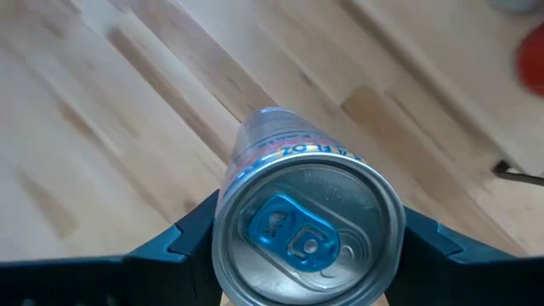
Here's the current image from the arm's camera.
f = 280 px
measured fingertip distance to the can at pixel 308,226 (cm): 3.5
